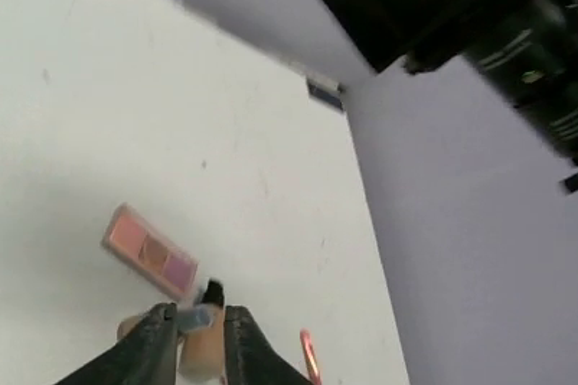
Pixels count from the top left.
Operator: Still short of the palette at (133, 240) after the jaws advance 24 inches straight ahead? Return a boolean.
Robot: false
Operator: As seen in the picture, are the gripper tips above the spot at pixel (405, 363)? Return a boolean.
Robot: true
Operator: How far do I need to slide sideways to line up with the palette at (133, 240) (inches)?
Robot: left: 3.1 inches
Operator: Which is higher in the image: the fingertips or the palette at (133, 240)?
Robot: the palette at (133, 240)
